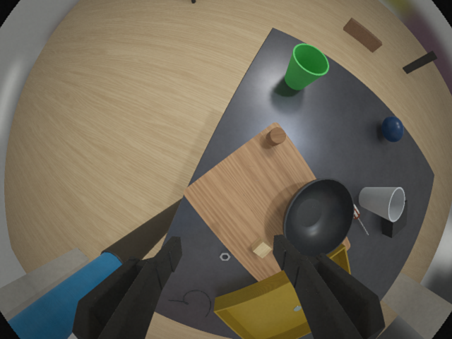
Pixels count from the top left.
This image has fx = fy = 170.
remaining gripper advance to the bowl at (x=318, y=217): 0.167 meters
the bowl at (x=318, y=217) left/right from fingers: 0.197 meters right
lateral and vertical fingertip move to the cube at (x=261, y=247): 0.067 meters right / 0.083 meters down
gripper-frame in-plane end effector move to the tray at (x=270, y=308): 0.113 meters right / 0.295 meters down
